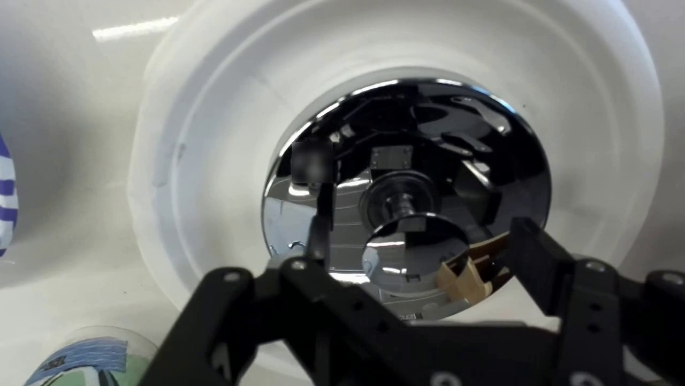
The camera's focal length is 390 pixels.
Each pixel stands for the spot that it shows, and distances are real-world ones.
(1) Now find how far the point at (591, 146) is from the point at (432, 81). No need to be exact.
Solution: 78 millimetres.
(2) Estimate the camera's range to the point at (235, 200). No need to be exact.
Solution: 183 millimetres.
(3) In this picture, how far from the camera is the point at (294, 64)? No need to be exact.
Solution: 154 millimetres.
(4) How far is the point at (294, 64) from the point at (294, 188)? No need to be exact.
Solution: 51 millimetres.
(5) How far away from the viewer does the point at (432, 81) sit? No need to be exact.
Solution: 146 millimetres.
